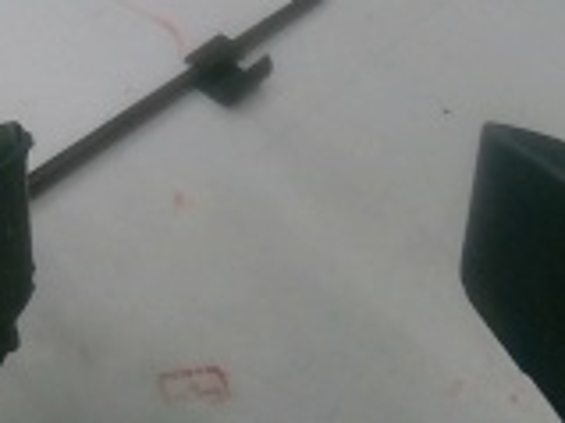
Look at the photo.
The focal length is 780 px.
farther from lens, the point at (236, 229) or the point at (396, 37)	point at (396, 37)
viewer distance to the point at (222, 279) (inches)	6.7
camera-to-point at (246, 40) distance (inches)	8.6
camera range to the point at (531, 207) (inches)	3.8
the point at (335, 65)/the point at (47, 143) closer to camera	point at (47, 143)
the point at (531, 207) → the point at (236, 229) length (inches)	3.7
